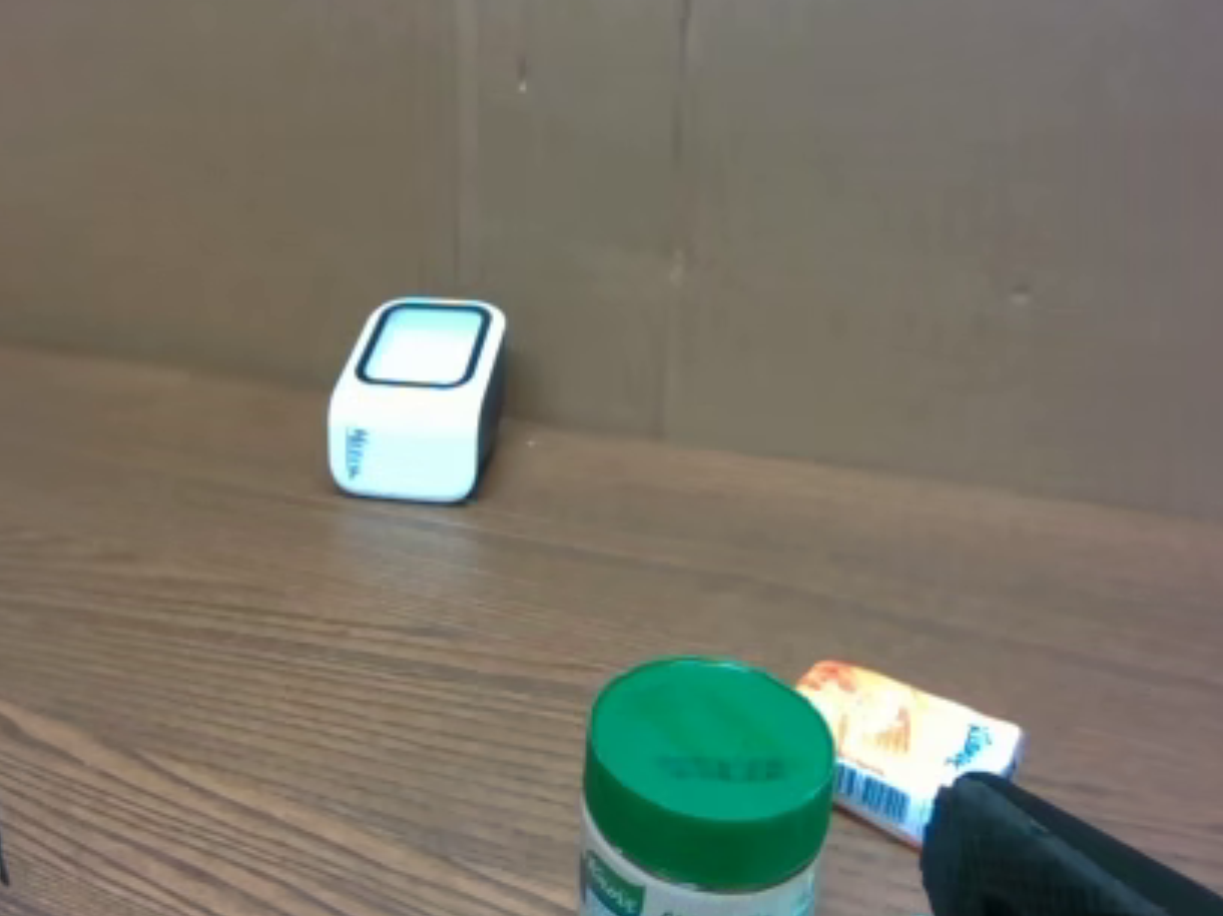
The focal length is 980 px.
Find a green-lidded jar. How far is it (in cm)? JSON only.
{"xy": [710, 833], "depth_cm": 23.6}
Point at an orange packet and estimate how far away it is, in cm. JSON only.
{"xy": [905, 746], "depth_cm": 33.7}
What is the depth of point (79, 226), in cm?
80.2
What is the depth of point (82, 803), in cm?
35.6
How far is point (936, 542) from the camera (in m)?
0.512
